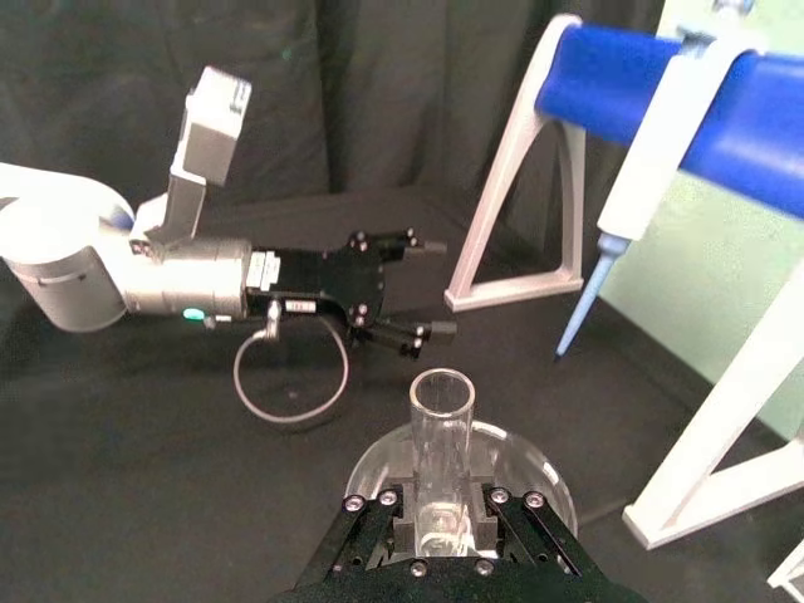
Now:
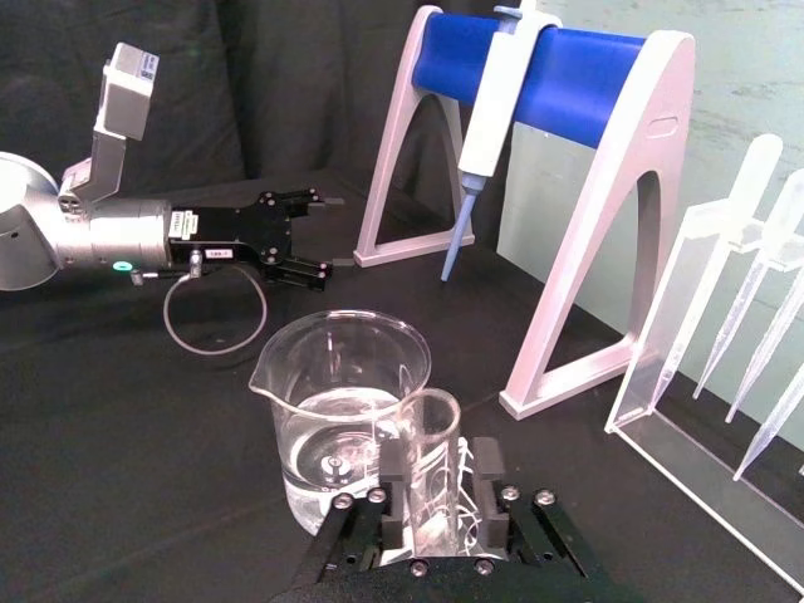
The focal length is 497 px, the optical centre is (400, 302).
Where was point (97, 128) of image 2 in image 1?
[174, 170]
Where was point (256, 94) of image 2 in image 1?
[349, 104]
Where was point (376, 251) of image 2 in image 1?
[470, 293]
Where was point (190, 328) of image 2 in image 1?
[262, 375]
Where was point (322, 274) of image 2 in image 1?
[418, 341]
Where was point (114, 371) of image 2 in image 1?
[178, 422]
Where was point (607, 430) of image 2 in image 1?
[772, 582]
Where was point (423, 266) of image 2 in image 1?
[523, 315]
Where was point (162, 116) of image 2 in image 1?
[251, 127]
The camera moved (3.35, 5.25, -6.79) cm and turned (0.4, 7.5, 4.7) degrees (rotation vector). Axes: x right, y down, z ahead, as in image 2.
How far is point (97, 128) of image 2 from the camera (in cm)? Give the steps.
Match in image 1: (174, 170)
Lens distortion: small
Without the rotation = (174, 170) rotated by (-0.4, -7.5, -4.7) degrees = (80, 187)
Disparity in y = 187 − 128 = 59 px
Pixels from centre = 187 − 302 = -115 px
Depth = (focal length × move down − pixels from centre × move ahead) / disparity = (497 × 5.25 − (-115) × (-6.79)) / 59 = (2609.25 − 780.85) / 59 = 1828.4 / 59 = 31.0 cm
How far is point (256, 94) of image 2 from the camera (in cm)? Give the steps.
Match in image 1: (349, 104)
Lens distortion: small
Without the rotation = (349, 104) rotated by (-0.4, -7.5, -4.7) degrees = (266, 111)
Disparity in y = 111 − 94 = 17 px
Pixels from centre = 111 − 302 = -191 px
Depth = (focal length × move down − pixels from centre × move ahead) / disparity = (497 × 5.25 − (-191) × (-6.79)) / 17 = (2609.25 − 1296.89) / 17 = 1312.36 / 17 = 77.2 cm
